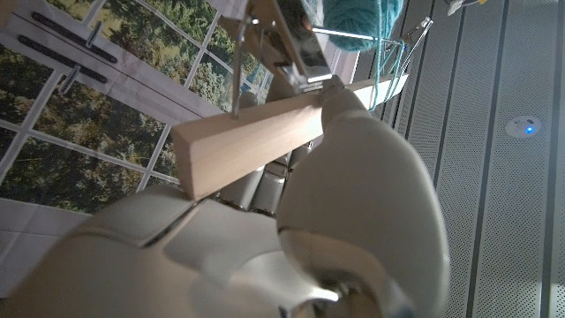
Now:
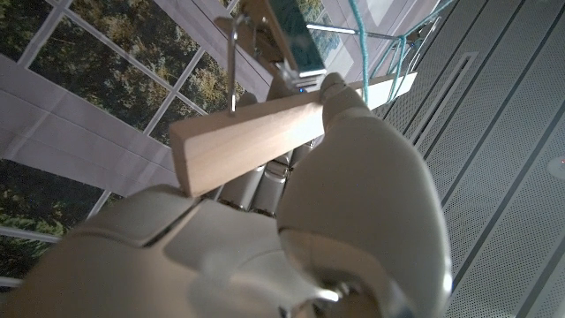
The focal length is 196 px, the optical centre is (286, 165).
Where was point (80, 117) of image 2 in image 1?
[54, 227]
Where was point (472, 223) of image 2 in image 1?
[466, 203]
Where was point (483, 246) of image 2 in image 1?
[484, 221]
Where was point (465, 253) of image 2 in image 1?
[471, 234]
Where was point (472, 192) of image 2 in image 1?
[454, 173]
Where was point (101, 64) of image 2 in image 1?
[71, 169]
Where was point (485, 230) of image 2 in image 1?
[480, 205]
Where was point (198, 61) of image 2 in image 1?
[166, 137]
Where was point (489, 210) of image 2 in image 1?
[475, 185]
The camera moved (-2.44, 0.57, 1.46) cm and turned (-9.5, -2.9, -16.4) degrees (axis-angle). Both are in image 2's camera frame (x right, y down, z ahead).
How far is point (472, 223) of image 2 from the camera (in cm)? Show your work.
Same point in image 1: (466, 203)
Lens distortion: small
Corrected for the turn = (466, 203) rotated by (9.5, 2.9, 16.4) degrees = (463, 222)
Disparity in x = 463 − 472 = -9 px, too small to triangulate
Estimated depth ≈ 98.1 cm
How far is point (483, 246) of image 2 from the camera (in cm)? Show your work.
Same point in image 1: (484, 221)
Lens distortion: small, but non-square pixels can throw off triangulation
Estimated depth ≈ 93.1 cm
